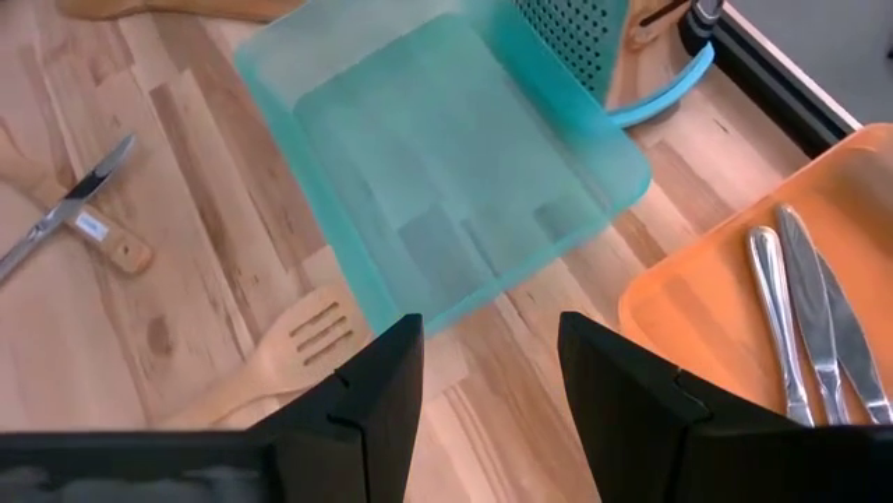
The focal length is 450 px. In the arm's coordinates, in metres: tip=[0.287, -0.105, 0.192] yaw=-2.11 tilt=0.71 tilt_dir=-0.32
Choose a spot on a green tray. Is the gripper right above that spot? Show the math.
Green tray: at (434, 183)
Spot straight below the gripper: (526, 378)
Offset right in the picture ≈ -0.065 m
Offset up in the picture ≈ 0.145 m
Picture right, in the arm's axes = (cos(yaw), sin(yaw)) = (cos(-2.11), sin(-2.11)) = (-0.513, -0.858)
Picture up, in the arm's axes = (-sin(yaw), cos(yaw)) = (0.858, -0.513)
Move = offset right · picture right + offset up · picture up = -0.065 · (-0.513, -0.858) + 0.145 · (0.858, -0.513) = (0.158, -0.019) m
New position = tip + move = (0.287, -0.105) + (0.158, -0.019) = (0.445, -0.124) m
Length of the move = √(0.158² + (-0.019)²) = 0.159 m
Lined up (within 0.02 m)? 0.159 ≥ 0.02, so no
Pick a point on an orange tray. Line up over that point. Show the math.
Orange tray: at (698, 299)
Spot straight below the gripper: (526, 378)
Offset right in the picture ≈ 0.115 m
Offset up in the picture ≈ 0.050 m
Picture right, in the arm's axes = (cos(yaw), sin(yaw)) = (cos(-2.11), sin(-2.11)) = (-0.513, -0.858)
Picture up, in the arm's axes = (-sin(yaw), cos(yaw)) = (0.858, -0.513)
Move = offset right · picture right + offset up · picture up = 0.115 · (-0.513, -0.858) + 0.050 · (0.858, -0.513) = (-0.016, -0.124) m
New position = tip + move = (0.287, -0.105) + (-0.016, -0.124) = (0.271, -0.229) m
Length of the move = √((-0.016)² + (-0.124)²) = 0.125 m
Already lined up (within 0.02 m)? 0.125 ≥ 0.02, so no
